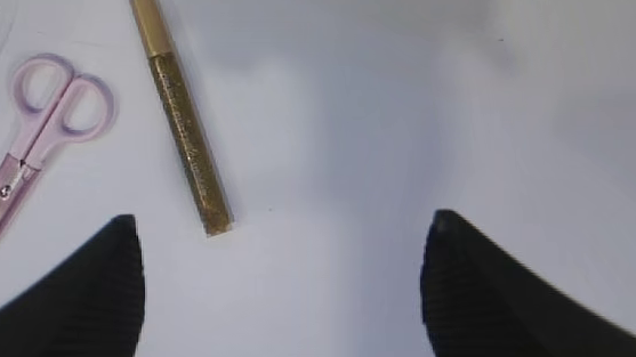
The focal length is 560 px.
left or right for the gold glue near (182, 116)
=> left
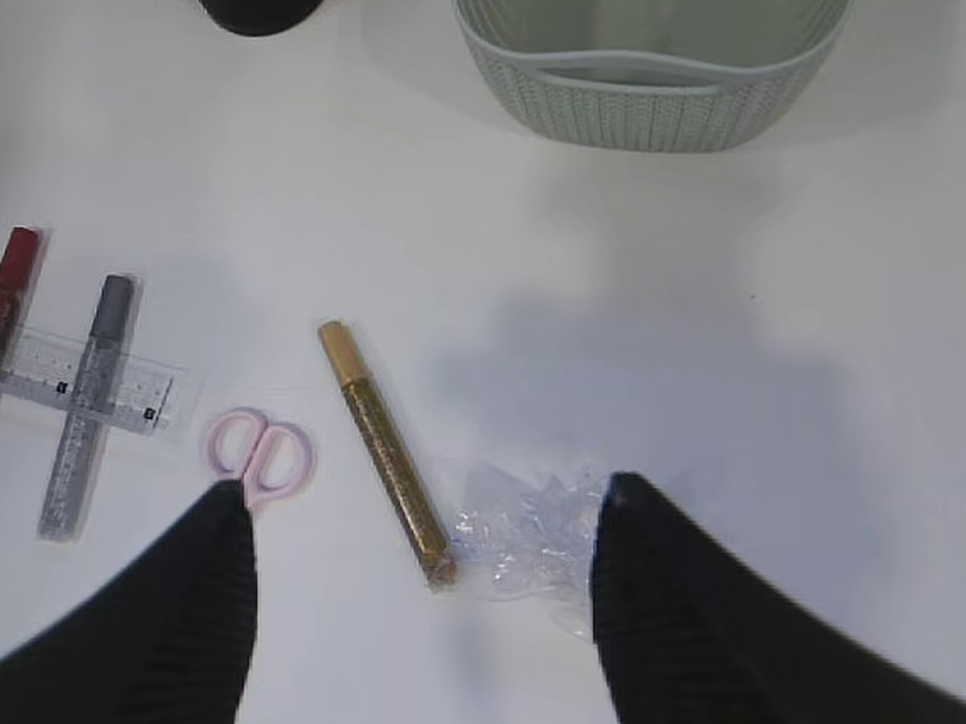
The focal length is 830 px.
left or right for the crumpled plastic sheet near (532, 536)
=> right
